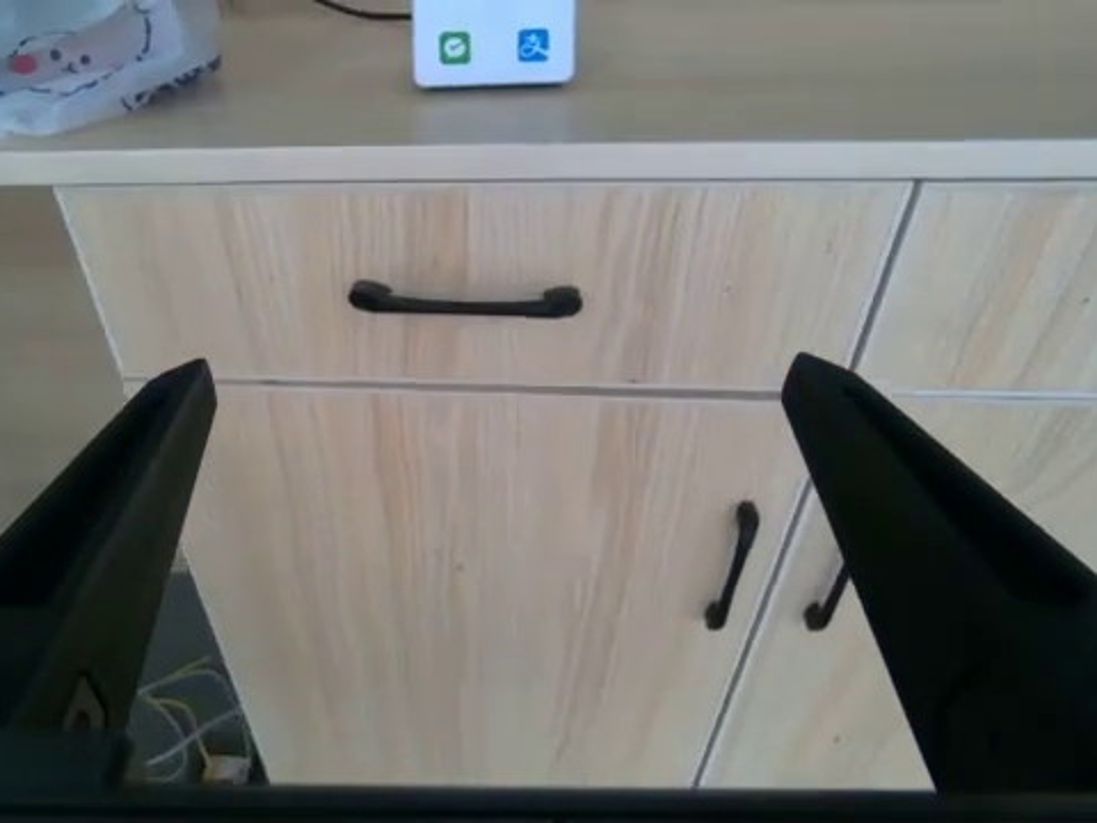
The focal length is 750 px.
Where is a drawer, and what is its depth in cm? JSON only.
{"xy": [465, 298], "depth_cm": 39.8}
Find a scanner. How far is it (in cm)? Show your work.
Pixel: (494, 53)
Opposite edges: (412, 44), (577, 44)
Apparent span = 577 − 412 = 165 px
Actual span ≈ 8.9 cm
Depth = focal length × actual span / apparent span = 750 × 8.9 / 165 = 40.5 cm
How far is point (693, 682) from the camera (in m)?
0.594
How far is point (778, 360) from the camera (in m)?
0.400
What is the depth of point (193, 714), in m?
1.081
